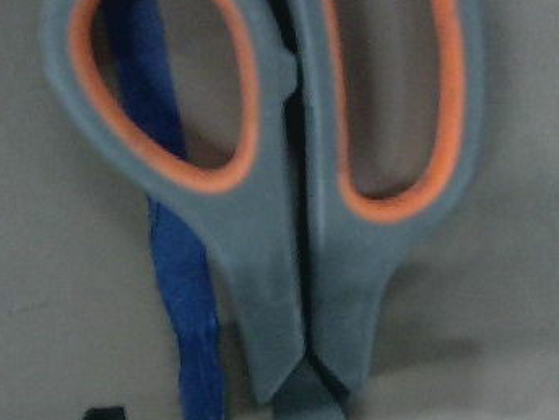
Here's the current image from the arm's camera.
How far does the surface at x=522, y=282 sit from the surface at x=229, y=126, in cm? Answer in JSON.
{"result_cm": 6.9}
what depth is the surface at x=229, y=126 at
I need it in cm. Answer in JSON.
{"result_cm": 14.5}
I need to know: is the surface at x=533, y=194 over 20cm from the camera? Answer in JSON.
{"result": false}
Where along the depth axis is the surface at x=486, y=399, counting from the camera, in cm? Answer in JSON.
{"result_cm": 16.0}
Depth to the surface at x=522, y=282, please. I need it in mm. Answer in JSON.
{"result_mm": 157}
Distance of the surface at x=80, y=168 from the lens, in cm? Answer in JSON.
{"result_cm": 14.3}
